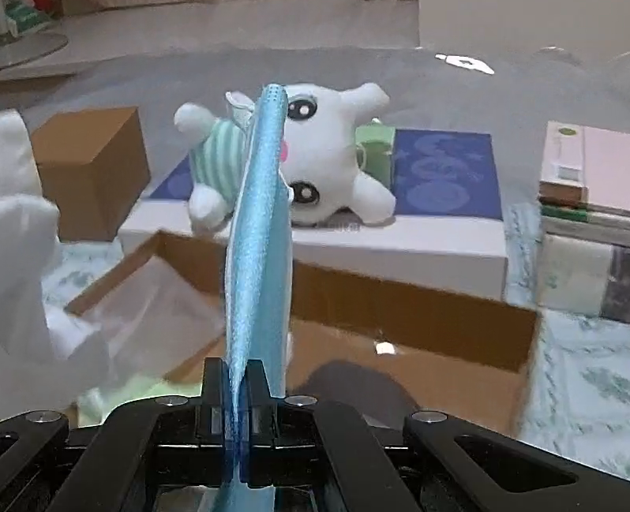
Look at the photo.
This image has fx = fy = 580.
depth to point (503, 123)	0.839 m
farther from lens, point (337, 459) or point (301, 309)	point (301, 309)
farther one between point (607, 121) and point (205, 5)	point (205, 5)
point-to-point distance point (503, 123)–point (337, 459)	0.840 m
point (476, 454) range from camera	0.085 m
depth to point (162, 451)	0.089 m
